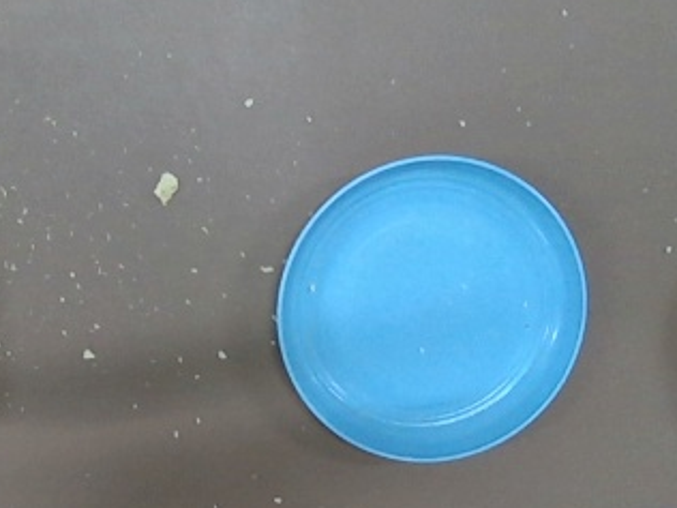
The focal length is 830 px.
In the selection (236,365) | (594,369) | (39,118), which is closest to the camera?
(39,118)

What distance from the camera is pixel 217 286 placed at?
0.54 m

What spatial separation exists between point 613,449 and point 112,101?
0.41 metres

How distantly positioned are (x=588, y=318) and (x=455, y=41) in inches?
8.03

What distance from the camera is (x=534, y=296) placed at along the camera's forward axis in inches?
22.32

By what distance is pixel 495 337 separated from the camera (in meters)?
0.57

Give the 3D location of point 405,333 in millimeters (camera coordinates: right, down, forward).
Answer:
(43, 53, 561)

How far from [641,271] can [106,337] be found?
36.0 cm

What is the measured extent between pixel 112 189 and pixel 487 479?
324mm

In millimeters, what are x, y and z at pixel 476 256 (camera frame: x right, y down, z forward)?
(88, 2, 561)

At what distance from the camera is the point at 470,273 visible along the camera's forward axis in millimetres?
562

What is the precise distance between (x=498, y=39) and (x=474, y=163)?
0.08 meters

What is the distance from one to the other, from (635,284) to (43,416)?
0.41 metres

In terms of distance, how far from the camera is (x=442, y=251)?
21.95 inches

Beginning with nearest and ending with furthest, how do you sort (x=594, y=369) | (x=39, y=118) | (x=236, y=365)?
(x=39, y=118) → (x=236, y=365) → (x=594, y=369)

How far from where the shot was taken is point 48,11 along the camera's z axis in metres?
0.51

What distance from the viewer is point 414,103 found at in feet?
1.80

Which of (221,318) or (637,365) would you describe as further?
(637,365)

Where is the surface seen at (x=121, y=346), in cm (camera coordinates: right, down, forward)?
(-14.5, 6.1, 53.8)

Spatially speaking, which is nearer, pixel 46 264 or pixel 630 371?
pixel 46 264

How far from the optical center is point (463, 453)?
56.1 cm

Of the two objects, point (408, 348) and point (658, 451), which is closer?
point (408, 348)

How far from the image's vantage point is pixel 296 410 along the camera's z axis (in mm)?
561
